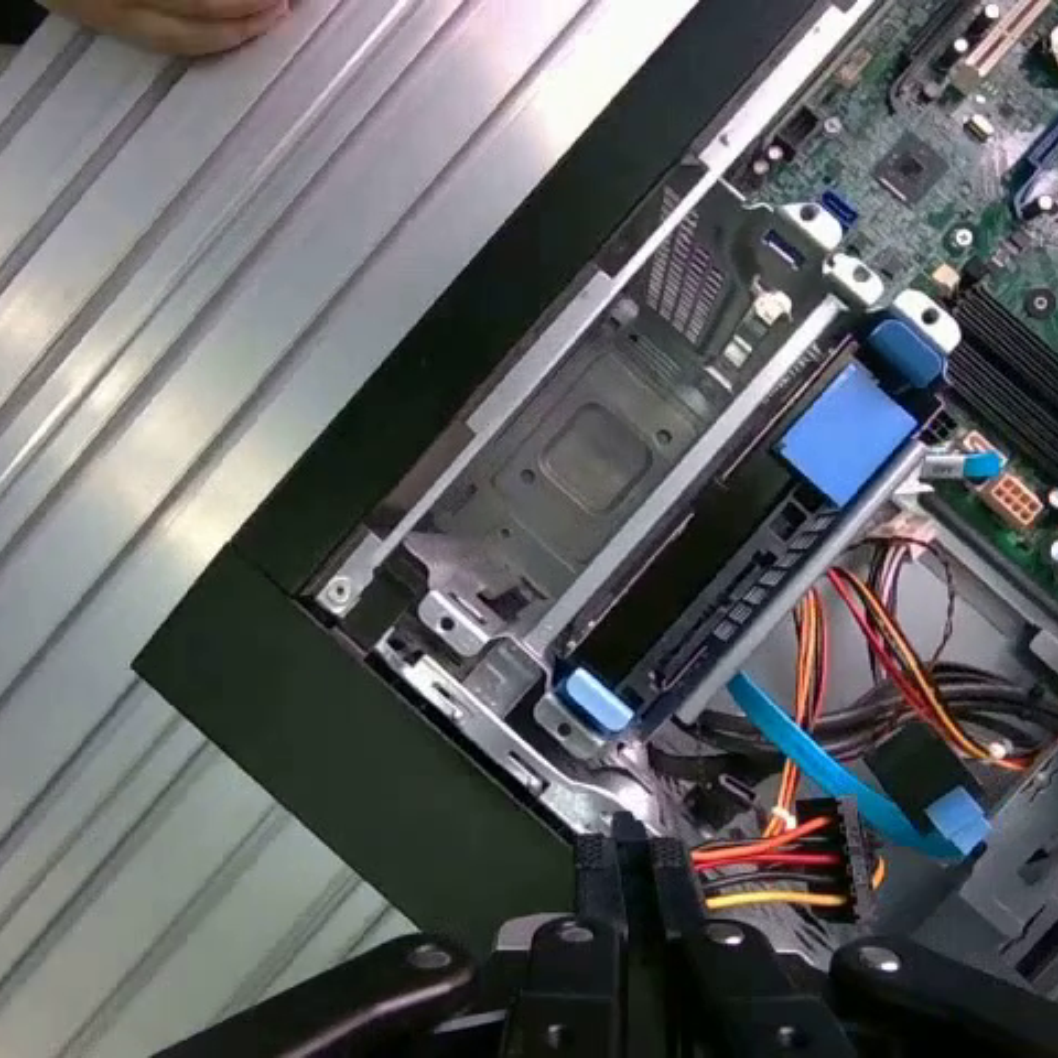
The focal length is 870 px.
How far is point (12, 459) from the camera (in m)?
0.370
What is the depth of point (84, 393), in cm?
36.9
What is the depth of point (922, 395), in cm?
20.3
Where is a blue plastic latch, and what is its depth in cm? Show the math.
Location: (587, 695)
Endpoints: (569, 676), (623, 730)
Apparent span = sqrt((623 - 569)^2 + (730 - 676)^2) = 76 px
Physical span ≈ 1.7 cm
Depth = focal length * physical span / apparent span = 870 * 1.7 / 76 = 19.5 cm
